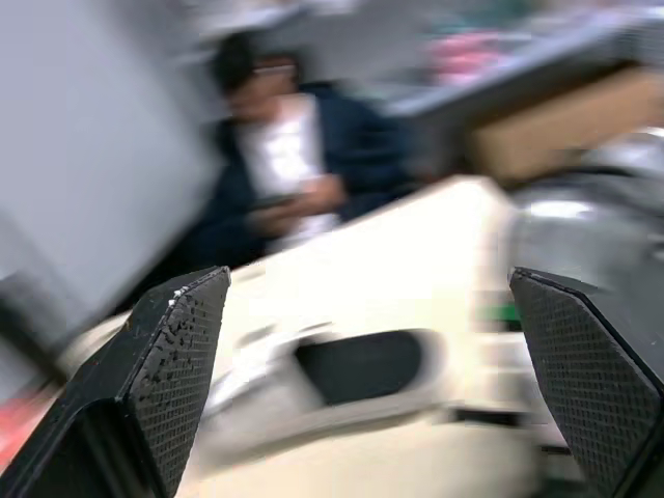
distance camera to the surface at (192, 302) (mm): 78
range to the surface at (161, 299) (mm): 74
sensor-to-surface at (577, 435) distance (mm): 76
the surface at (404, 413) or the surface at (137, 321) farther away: surface at (404, 413)
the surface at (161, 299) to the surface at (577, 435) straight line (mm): 83
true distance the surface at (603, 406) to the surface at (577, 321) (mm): 15
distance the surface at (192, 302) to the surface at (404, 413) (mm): 310
